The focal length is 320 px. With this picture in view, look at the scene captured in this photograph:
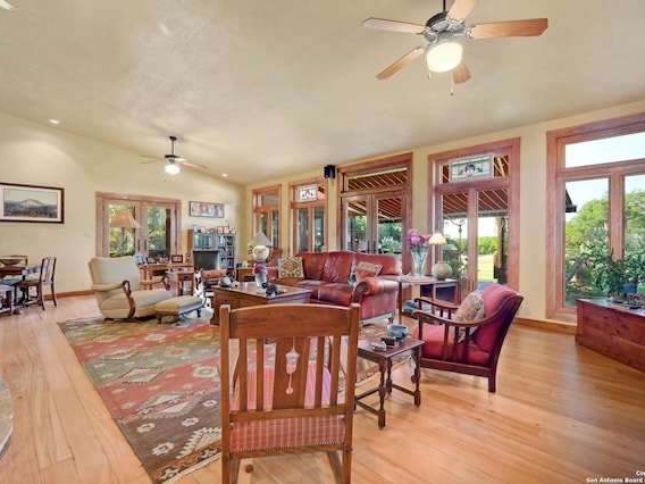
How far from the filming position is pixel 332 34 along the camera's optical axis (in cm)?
314

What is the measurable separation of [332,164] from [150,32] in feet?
13.9

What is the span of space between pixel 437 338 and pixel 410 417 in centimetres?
72

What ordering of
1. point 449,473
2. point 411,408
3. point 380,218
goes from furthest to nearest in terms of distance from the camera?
1. point 380,218
2. point 411,408
3. point 449,473

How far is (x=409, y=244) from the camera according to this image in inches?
197

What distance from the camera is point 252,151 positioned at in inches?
265

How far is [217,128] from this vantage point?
5.76 meters

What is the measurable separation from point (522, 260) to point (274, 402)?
15.2ft

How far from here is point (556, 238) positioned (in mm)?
4440

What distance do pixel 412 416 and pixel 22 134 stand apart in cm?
832

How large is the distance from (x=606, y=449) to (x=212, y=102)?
18.1ft

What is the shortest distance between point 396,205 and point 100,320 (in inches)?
211

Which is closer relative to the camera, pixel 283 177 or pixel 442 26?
pixel 442 26

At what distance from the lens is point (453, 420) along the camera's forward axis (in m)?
2.12

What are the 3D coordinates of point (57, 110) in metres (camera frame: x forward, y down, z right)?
(5.71, -2.37, -4.80)

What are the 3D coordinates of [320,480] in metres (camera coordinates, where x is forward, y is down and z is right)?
(1.60, 1.20, -0.01)

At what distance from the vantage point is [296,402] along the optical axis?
50.0 inches

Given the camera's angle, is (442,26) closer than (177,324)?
Yes

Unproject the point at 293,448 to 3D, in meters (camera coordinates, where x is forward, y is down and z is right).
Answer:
(1.28, 0.83, -0.12)

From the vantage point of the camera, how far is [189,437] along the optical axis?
1919mm

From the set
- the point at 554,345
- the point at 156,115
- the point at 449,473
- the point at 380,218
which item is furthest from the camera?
the point at 380,218

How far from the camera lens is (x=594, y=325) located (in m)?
3.56

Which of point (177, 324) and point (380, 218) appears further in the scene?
point (380, 218)
